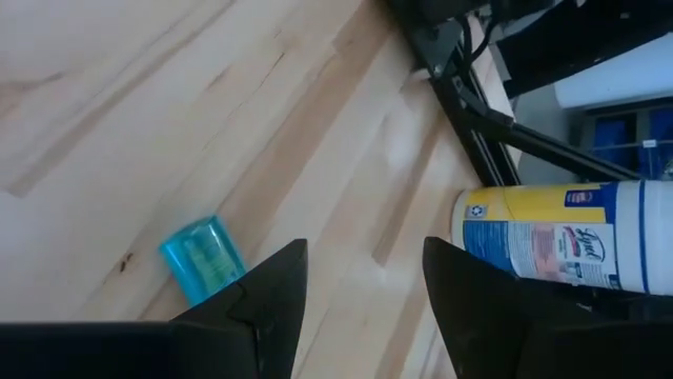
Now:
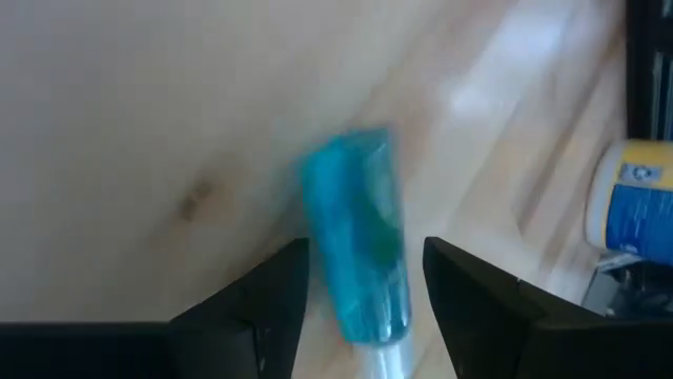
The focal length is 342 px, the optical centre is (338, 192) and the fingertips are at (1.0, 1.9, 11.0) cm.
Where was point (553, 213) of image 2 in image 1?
[415, 247]
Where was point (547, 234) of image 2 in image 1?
[413, 263]
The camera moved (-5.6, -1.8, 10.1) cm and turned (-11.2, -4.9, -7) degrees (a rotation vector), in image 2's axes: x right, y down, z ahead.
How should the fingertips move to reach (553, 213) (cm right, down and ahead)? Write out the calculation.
In image 1: (415, 247)
Lens distortion: small
With the camera's turn undone = (415, 247) rotated by (11.2, 4.9, 7) degrees = (442, 191)
Parallax in x = 442 - 553 = -111 px
Pixels from centre = 442 - 338 = 104 px
Depth = (focal length * move right - pixels from centre * move ahead) / parallax = (342 * (-5.6) - 104 * 10.1) / (-111) = (-1915.2 - 1050.4) / (-111) = -2965.6 / (-111) = 26.7 cm
Right of the camera: about 16.9 cm
Down from the camera: about 1.6 cm
From the fingertips = (right, down, depth) - fingertips = (16.9, 1.6, 26.7) - (1.0, 1.9, 11.0) = (15.9, -0.3, 15.7) cm
Would closing now pinch that exact spot? no
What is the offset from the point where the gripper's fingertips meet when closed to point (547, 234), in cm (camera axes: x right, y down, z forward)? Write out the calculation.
In image 1: (413, 263)
Lens distortion: small
With the camera's turn undone = (413, 263) rotated by (11.2, 4.9, 7) degrees = (437, 206)
Parallax in x = 437 - 547 = -110 px
Pixels from centre = 437 - 338 = 99 px
Depth = (focal length * move right - pixels from centre * move ahead) / parallax = (342 * (-5.6) - 99 * 10.1) / (-110) = (-1915.2 - 999.9) / (-110) = -2915.1 / (-110) = 26.5 cm
Right of the camera: about 16.4 cm
Down from the camera: about 3.3 cm
From the fingertips = (right, down, depth) - fingertips = (16.4, 3.3, 26.5) - (1.0, 1.9, 11.0) = (15.4, 1.4, 15.5) cm
Would closing now pinch that exact spot? no
